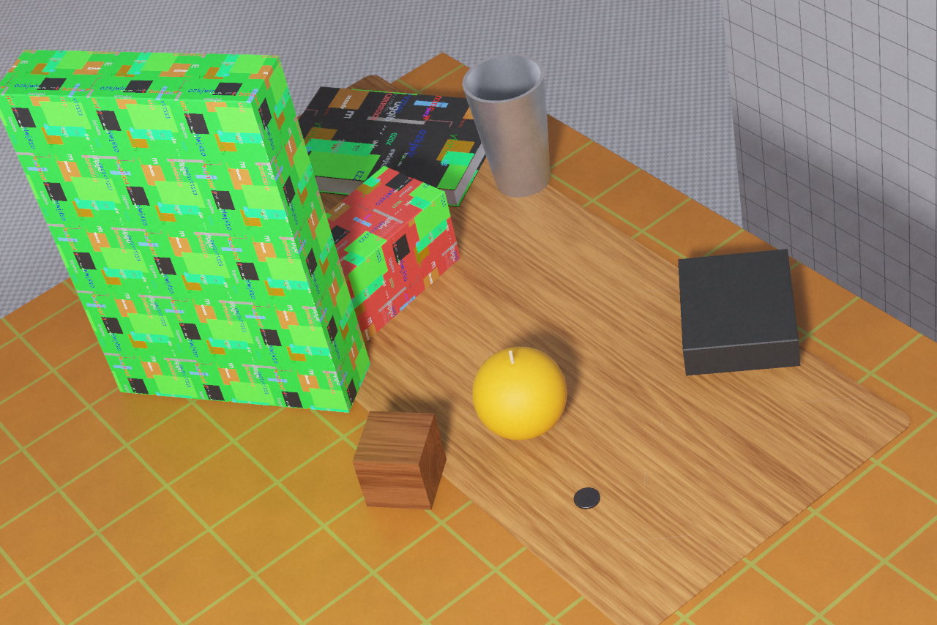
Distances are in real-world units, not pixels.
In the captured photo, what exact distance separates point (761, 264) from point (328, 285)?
1.062 feet

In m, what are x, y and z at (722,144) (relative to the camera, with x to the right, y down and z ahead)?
(0.415, -0.274, 2.904)

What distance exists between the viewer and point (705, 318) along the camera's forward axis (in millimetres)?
1293

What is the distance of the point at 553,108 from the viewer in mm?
3056

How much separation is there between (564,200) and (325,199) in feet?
0.69

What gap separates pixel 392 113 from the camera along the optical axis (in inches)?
61.51

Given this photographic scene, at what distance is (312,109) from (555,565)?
56.8 cm

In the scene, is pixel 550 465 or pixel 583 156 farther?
pixel 583 156

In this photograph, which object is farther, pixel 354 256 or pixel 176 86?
pixel 354 256

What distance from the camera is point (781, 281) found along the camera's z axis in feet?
4.29

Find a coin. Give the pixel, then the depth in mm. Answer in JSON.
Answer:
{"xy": [586, 498], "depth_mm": 1221}

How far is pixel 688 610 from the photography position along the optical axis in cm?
114.2

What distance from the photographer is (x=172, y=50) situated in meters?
3.40

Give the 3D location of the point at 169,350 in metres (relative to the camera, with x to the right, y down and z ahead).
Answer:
(-0.224, 0.028, 1.332)

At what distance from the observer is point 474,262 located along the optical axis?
1.43m

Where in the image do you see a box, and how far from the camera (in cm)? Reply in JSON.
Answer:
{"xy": [391, 244], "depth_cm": 135.9}

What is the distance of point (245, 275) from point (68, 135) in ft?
0.51

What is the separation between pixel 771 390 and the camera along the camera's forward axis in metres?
1.27

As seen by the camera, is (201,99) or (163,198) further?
(163,198)
